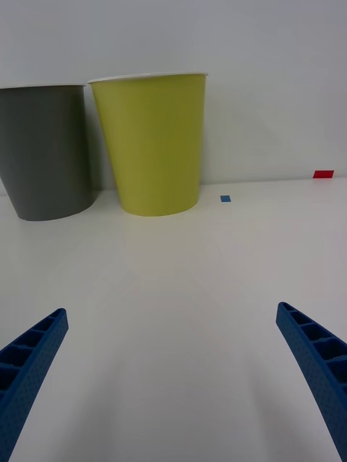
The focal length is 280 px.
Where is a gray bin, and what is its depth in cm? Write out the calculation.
Pixel: (45, 156)
Opposite edges: (42, 86), (50, 219)
Size in the image = √((50 − 42)² + (219 − 86)²) = 133 px
Real size ≈ 23.2 cm
Depth = focal length × real size / size in the image = 280 × 23.2 / 133 = 48.8 cm
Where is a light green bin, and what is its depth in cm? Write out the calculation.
Pixel: (153, 144)
Opposite edges: (147, 75), (154, 216)
Size in the image = √((154 − 147)² + (216 − 75)²) = 141 px
Real size ≈ 22.9 cm
Depth = focal length × real size / size in the image = 280 × 22.9 / 141 = 45.5 cm
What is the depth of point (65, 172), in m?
0.518
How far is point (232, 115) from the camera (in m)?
0.599
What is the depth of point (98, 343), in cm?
26.4
